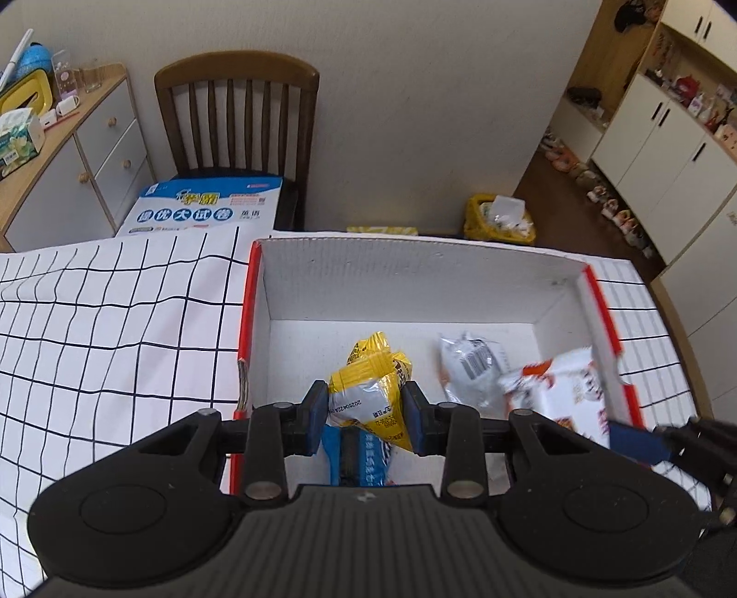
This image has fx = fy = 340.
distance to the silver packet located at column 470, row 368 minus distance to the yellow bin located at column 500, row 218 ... -0.850m
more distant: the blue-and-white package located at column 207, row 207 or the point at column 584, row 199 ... The point at column 584, row 199
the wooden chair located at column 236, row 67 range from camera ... 0.645m
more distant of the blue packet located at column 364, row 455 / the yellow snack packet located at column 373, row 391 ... The blue packet
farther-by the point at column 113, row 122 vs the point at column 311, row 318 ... 0.273m
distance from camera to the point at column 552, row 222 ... 1.694m
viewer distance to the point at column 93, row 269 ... 0.300m
